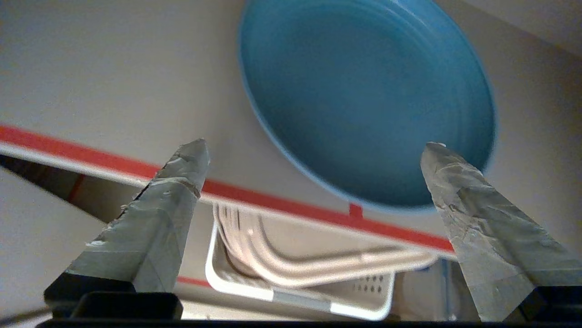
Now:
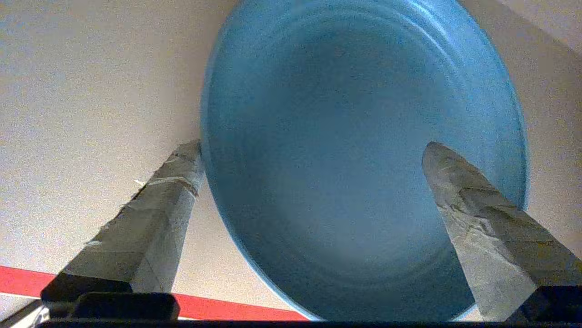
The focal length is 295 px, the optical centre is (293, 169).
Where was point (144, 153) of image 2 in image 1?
[206, 85]
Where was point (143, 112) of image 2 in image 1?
[205, 60]
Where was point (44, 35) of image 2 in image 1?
[144, 14]
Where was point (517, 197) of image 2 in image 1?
[493, 127]
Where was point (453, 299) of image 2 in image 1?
hidden
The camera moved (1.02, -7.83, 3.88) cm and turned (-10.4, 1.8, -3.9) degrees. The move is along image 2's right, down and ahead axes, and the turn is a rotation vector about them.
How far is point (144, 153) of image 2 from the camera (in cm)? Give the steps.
In image 1: (206, 85)
Lens distortion: small
Without the rotation = (206, 85) rotated by (10.4, -1.8, 3.9) degrees = (197, 15)
Parallax in y = 15 - 153 = -138 px
Pixels from centre = 15 - 169 = -154 px
Depth = (focal length × move down - pixels from centre × move ahead) / parallax = (295 × (-7.83) - (-154) × 3.88) / (-138) = (-2309.85 - (-597.52)) / (-138) = -1712.33 / (-138) = 12.4 cm
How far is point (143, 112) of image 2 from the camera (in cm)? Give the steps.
In image 1: (205, 60)
Lens distortion: small
Without the rotation = (205, 60) rotated by (10.4, -1.8, 3.9) degrees = (196, -14)
Parallax in y = -14 - 112 = -126 px
Pixels from centre = -14 - 169 = -183 px
Depth = (focal length × move down - pixels from centre × move ahead) / parallax = (295 × (-7.83) - (-183) × 3.88) / (-126) = (-2309.85 - (-710.04)) / (-126) = -1599.81 / (-126) = 12.7 cm
